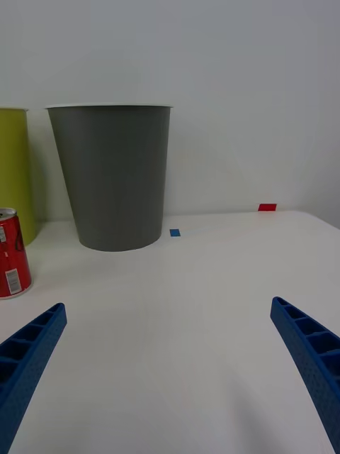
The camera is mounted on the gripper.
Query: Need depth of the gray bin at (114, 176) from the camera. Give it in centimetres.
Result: ~41.6 centimetres
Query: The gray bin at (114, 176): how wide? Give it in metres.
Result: ~0.168 metres
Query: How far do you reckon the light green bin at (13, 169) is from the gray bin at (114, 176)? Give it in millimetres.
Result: ~170 millimetres
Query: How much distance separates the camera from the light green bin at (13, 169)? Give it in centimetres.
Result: ~44.0 centimetres
